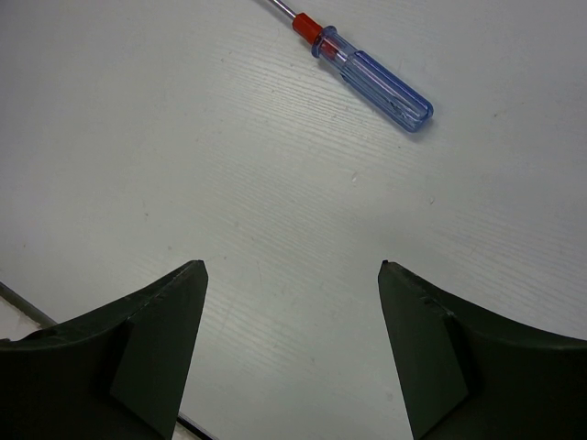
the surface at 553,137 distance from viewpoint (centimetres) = 22.0
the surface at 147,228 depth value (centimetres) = 29.2
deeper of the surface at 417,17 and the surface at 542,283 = surface at 417,17
